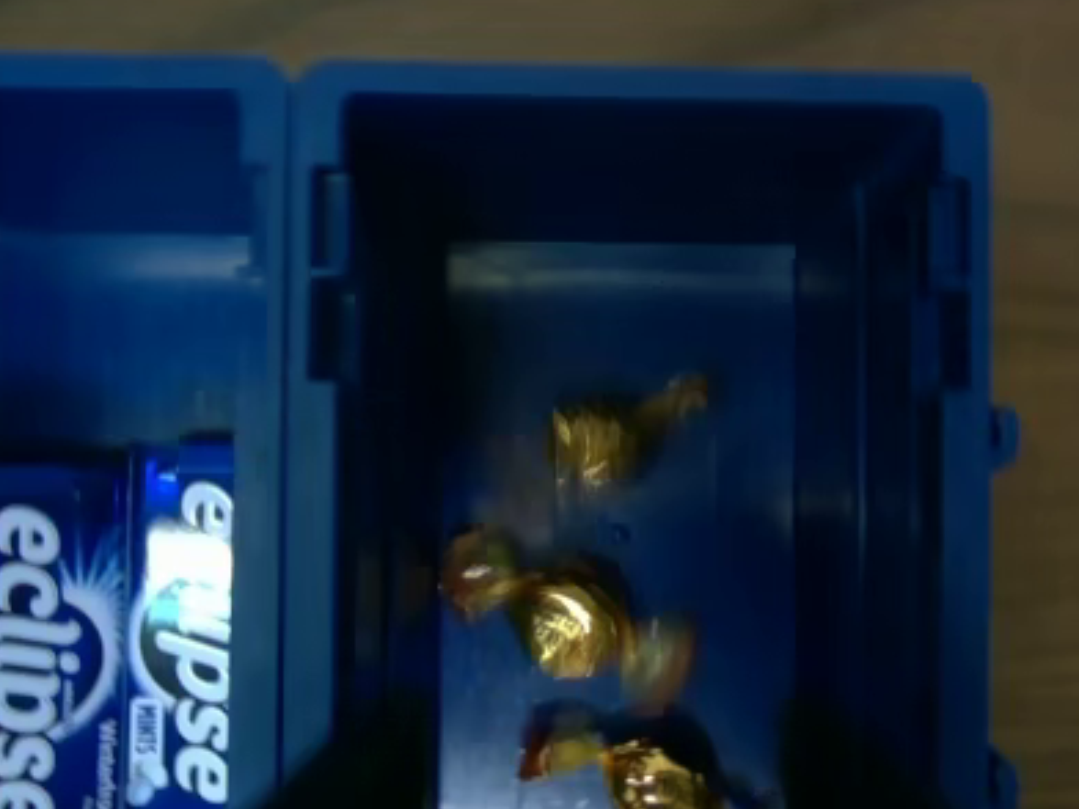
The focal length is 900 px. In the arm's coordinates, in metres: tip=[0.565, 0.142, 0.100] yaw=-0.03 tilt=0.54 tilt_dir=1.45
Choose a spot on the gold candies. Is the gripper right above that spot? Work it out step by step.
Gold candies: pixel (571, 626)
Spot straight below the gripper: (593, 563)
Offset right in the picture ≈ -0.005 m
Offset up in the picture ≈ -0.013 m
Picture right, in the arm's axes = (cos(yaw), sin(yaw)) = (cos(-0.03), sin(-0.03)) = (1.000, -0.030)
Picture up, in the arm's axes = (-sin(yaw), cos(yaw)) = (0.030, 1.000)
Move = offset right × picture right + offset up × picture up = -0.005 × (1.000, -0.030) + (-0.013) × (0.030, 1.000) = (-0.005, -0.013) m
Goal = tip + move = (0.565, 0.142) + (-0.005, -0.013) = (0.560, 0.129) m
Length of the move = √((-0.005)² + (-0.013)²) = 0.014 m
Lined up (within 0.02 m)? 0.014 < 0.02, so yes
